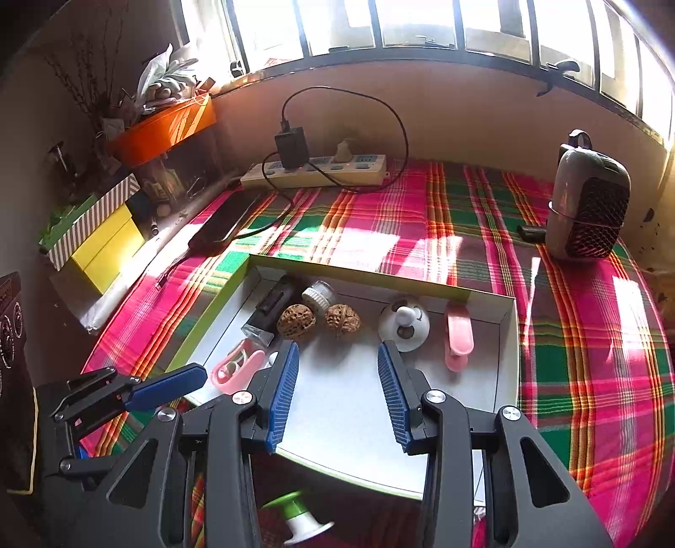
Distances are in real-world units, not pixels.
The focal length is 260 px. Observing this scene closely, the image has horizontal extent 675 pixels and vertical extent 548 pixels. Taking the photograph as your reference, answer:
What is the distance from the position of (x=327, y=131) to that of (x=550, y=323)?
0.481 metres

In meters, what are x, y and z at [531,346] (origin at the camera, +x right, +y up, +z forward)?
(0.165, -0.054, 0.168)

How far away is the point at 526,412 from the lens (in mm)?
134

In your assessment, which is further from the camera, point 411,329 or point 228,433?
point 411,329

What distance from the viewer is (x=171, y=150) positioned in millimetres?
388

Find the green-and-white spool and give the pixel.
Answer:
[302,521]

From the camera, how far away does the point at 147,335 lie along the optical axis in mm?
244

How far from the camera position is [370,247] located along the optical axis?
0.906 ft

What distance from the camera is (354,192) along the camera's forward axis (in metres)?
0.368

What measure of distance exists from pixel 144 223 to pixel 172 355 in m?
0.381

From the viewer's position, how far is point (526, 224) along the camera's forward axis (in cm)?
27.3

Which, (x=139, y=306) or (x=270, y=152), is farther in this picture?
(x=270, y=152)

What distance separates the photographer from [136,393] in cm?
10.6

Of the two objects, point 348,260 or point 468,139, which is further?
point 468,139

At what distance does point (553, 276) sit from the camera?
209mm

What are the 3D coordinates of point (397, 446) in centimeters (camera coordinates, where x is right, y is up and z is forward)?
(4.1, -10.8, 14.3)

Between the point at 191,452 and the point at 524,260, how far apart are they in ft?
1.042

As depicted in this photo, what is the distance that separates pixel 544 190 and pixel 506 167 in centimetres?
8.7

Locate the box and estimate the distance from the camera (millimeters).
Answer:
[508, 379], 136 millimeters
